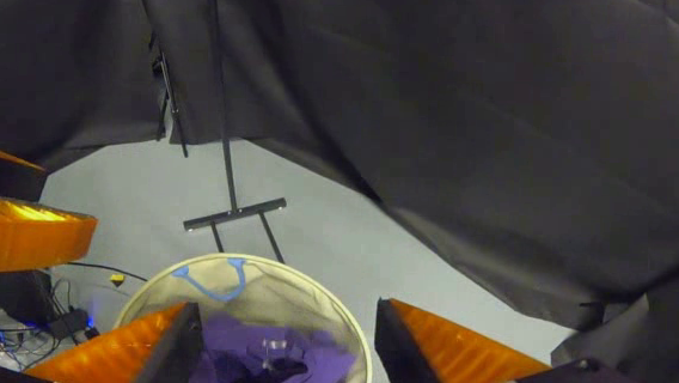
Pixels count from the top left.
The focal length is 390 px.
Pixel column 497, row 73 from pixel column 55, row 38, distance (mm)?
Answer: Close to 1034 millimetres.
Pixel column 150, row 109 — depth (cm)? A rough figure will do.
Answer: Looks like 109 centimetres.
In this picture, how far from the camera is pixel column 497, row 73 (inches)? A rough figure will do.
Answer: Maybe 24 inches.
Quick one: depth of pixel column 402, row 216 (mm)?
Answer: 1025 millimetres or so.
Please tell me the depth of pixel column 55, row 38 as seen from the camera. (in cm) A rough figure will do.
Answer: Looks like 70 centimetres.
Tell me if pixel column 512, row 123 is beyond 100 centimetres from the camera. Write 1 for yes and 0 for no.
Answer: 0
